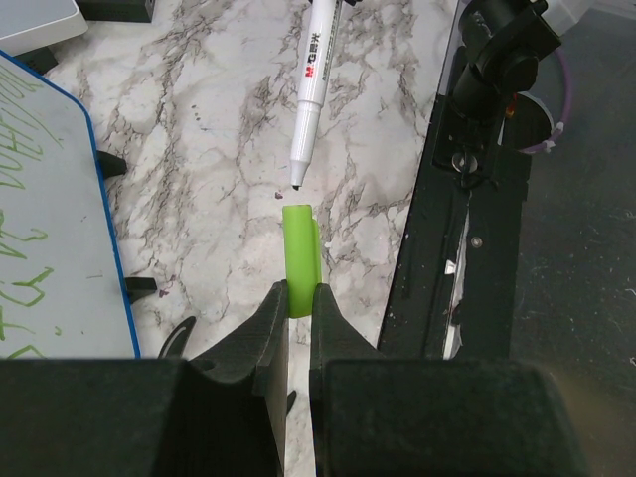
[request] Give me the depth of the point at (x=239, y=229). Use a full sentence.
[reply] By my estimate, the point at (x=239, y=229) is 40 cm from the camera.
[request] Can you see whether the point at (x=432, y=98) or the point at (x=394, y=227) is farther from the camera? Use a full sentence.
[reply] For the point at (x=432, y=98) versus the point at (x=394, y=227), the deeper object is the point at (x=432, y=98).
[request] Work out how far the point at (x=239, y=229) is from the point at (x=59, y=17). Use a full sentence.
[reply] A straight line from the point at (x=239, y=229) to the point at (x=59, y=17) would be 32 cm long.
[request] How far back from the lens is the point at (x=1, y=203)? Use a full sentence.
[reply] Along the camera's viewing axis, the point at (x=1, y=203) is 27 cm out.
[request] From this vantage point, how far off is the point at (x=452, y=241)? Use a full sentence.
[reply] From the lens, the point at (x=452, y=241) is about 42 cm away.
